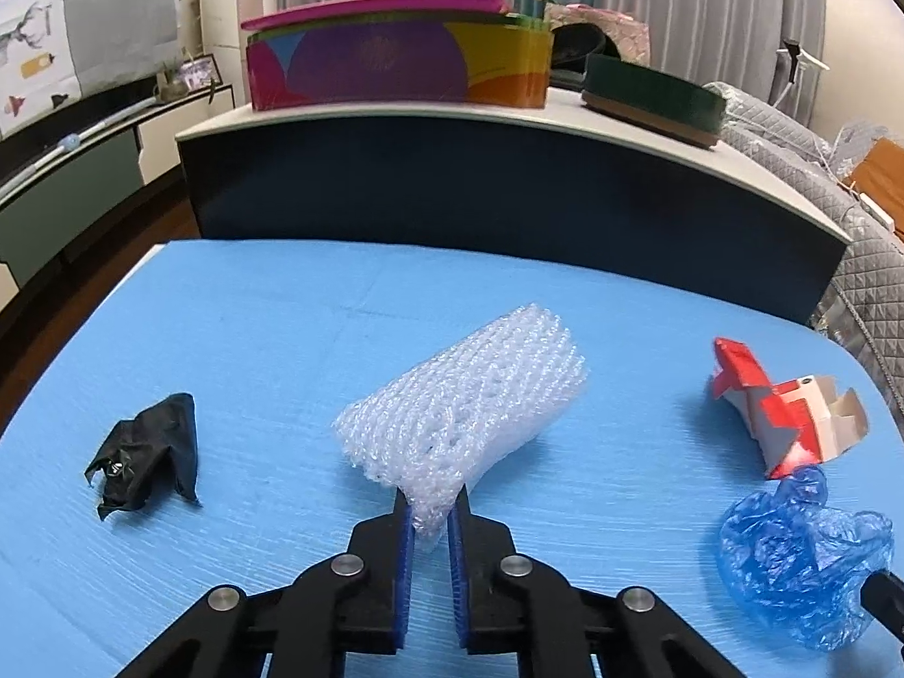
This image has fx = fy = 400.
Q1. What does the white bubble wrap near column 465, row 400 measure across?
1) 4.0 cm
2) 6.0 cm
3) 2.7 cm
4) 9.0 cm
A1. 1

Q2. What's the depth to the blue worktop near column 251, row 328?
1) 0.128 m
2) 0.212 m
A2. 2

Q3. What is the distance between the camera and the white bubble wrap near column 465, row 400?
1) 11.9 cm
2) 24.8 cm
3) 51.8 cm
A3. 1

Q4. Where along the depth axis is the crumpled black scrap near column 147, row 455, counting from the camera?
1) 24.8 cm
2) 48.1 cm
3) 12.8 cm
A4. 3

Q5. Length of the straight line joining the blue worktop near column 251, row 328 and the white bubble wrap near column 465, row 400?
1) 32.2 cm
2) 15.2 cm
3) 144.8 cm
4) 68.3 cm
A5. 2

